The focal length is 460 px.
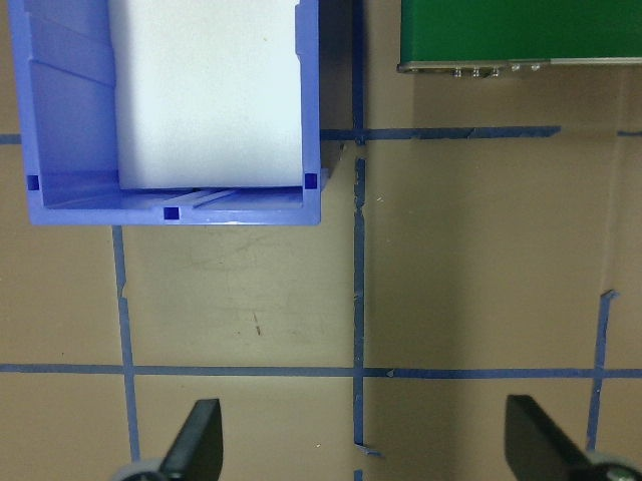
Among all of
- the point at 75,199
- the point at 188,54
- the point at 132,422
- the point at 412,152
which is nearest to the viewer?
the point at 75,199

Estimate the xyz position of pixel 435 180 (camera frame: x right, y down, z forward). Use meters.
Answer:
(0.105, -0.057, 0.439)

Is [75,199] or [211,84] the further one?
[211,84]

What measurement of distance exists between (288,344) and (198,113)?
0.790 ft

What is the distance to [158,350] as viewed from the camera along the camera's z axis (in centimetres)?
48.6

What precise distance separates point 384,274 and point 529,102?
20.6 centimetres

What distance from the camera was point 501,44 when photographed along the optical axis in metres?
0.348

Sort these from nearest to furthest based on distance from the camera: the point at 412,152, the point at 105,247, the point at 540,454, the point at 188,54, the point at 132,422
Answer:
the point at 540,454 < the point at 188,54 < the point at 412,152 < the point at 105,247 < the point at 132,422

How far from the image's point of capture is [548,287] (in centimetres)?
45.2

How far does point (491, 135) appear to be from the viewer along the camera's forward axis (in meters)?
0.429

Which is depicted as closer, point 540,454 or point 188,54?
point 540,454

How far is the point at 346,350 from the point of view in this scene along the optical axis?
475 mm

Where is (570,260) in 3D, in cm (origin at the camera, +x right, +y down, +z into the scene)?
(23.6, 1.8, 44.6)

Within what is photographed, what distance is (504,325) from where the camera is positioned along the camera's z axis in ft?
1.512

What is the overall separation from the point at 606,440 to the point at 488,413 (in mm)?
125

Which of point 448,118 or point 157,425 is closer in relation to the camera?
point 448,118

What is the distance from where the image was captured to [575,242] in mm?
442

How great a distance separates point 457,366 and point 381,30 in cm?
33.2

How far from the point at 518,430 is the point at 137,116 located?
39.4 centimetres

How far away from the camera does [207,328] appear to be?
1.572 ft

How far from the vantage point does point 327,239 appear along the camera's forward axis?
1.494 feet

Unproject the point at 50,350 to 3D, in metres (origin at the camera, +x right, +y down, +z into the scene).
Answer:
(-0.292, 0.117, 0.493)

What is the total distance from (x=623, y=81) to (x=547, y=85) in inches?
2.64
